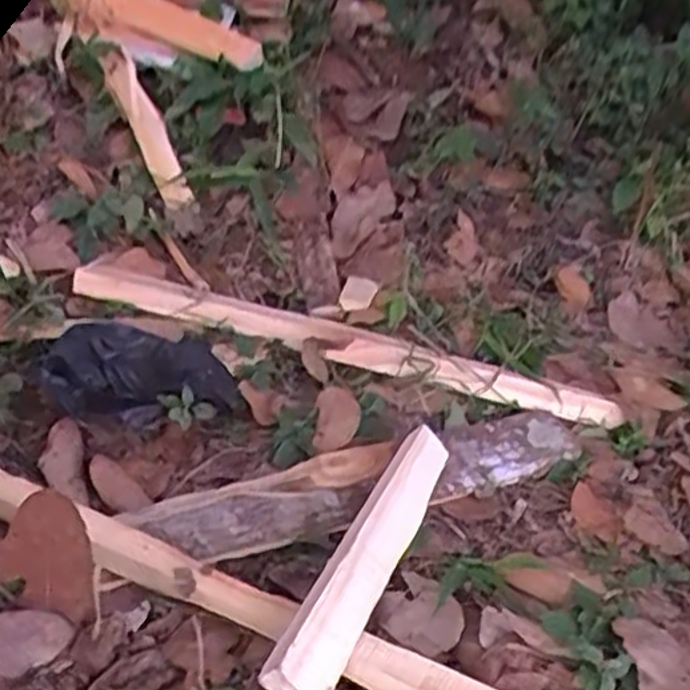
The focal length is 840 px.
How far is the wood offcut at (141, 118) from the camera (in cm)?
112.5
